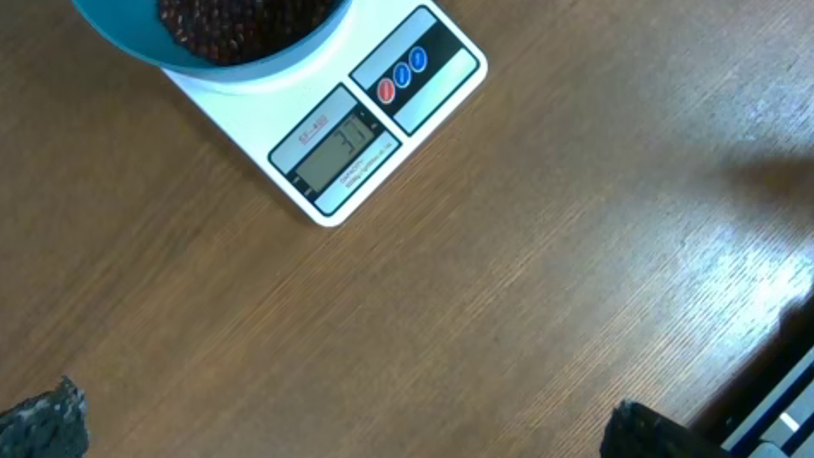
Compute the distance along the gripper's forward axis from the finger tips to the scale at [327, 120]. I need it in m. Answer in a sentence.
For the fingertips to be even with the scale at [327, 120], the arm must advance 0.28 m.

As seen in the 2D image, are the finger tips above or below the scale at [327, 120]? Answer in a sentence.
In the 2D image, the finger tips are below the scale at [327, 120].

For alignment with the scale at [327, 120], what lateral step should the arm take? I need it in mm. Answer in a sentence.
Centering the tool tip on the scale at [327, 120] calls for a sideways translation of 17 mm left.

